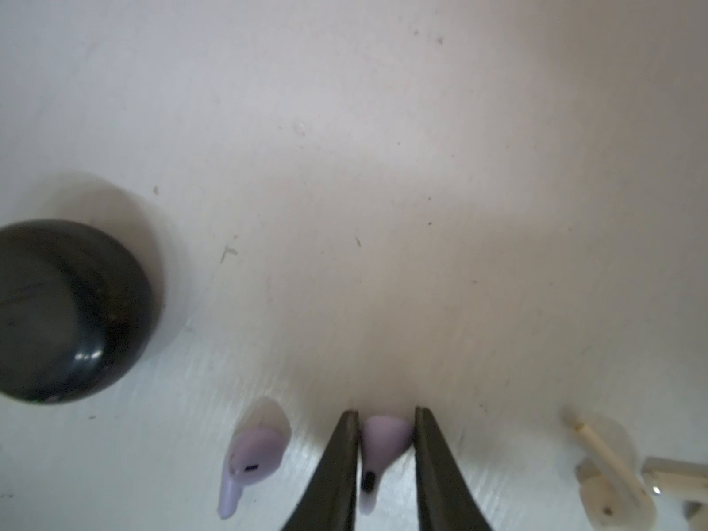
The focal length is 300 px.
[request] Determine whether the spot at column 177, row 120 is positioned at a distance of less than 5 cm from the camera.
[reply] no
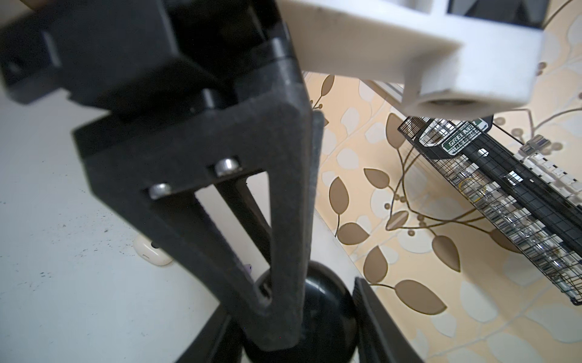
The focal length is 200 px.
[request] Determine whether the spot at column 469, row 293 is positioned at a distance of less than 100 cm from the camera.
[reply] yes
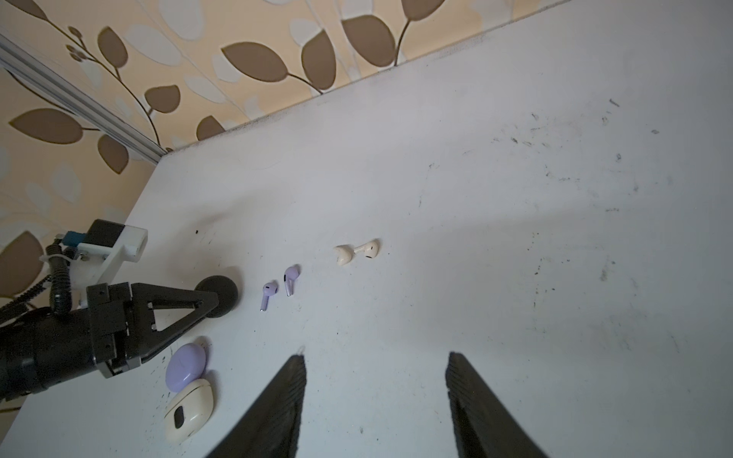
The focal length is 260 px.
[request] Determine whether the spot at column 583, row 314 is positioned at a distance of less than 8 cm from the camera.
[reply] no
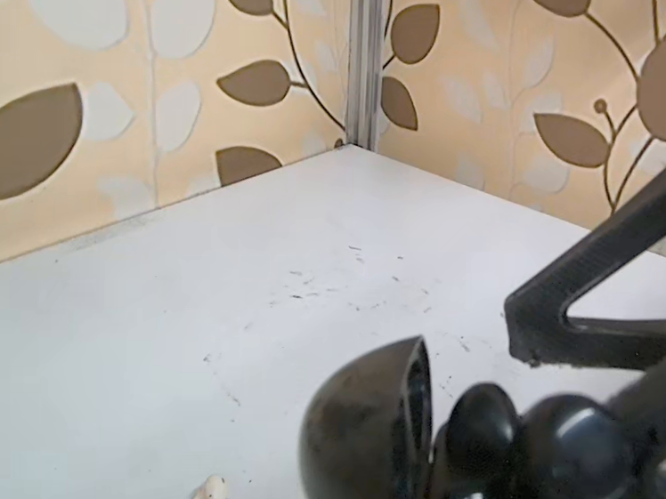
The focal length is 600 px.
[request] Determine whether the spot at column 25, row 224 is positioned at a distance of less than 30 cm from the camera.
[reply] no
